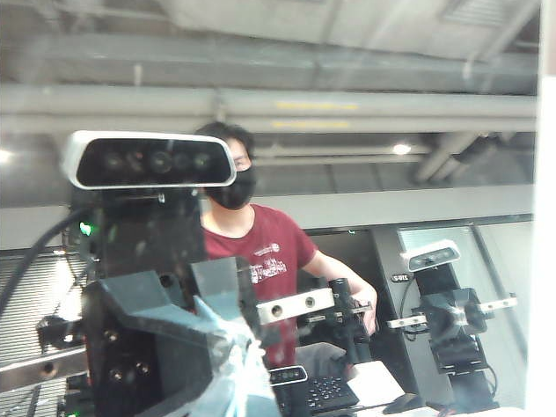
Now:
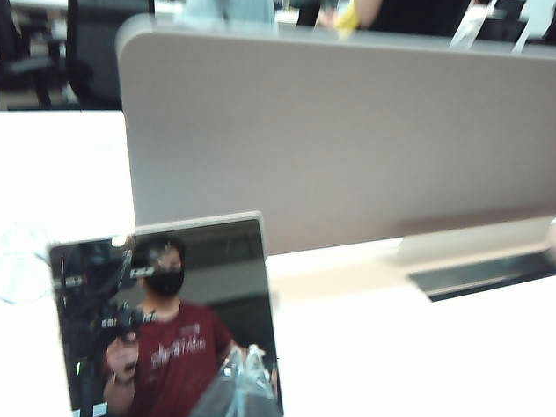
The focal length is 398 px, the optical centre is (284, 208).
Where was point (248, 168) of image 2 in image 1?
out of view
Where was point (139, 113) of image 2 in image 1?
out of view
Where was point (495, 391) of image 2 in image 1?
out of view
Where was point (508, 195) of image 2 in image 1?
out of view
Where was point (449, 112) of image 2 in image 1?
out of view
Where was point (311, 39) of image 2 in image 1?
out of view
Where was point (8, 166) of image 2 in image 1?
out of view
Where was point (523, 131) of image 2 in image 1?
out of view
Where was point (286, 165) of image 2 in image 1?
out of view
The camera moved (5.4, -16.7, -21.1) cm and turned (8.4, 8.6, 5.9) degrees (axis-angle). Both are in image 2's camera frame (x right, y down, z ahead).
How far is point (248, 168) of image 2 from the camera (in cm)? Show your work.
Same point in image 1: out of view, so can't triangulate
Depth by eye ≈ 54.2 cm
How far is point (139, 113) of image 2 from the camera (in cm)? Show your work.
Same point in image 1: out of view, so can't triangulate
Depth by eye ≈ 45.6 cm
